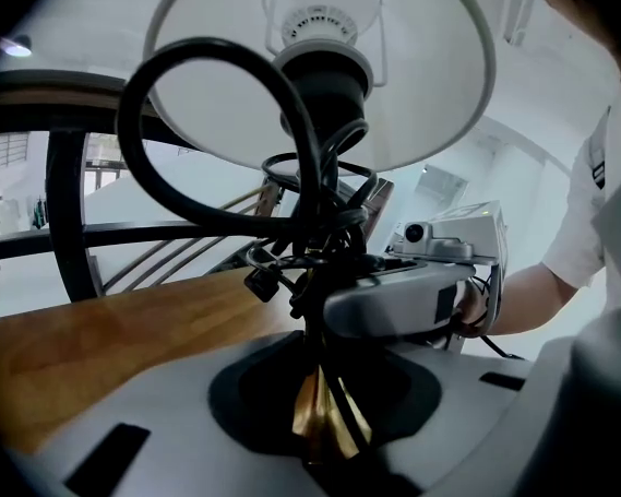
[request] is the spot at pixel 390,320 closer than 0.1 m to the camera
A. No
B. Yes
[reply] B.
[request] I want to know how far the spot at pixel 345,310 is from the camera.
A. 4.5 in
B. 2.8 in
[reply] B.
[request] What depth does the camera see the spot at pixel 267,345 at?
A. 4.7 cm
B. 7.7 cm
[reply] B.
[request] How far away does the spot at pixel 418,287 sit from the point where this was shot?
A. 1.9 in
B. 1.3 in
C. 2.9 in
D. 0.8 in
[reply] C.
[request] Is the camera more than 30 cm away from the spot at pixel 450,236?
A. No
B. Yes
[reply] A.
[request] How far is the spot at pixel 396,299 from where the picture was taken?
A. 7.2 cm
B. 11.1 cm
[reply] A.
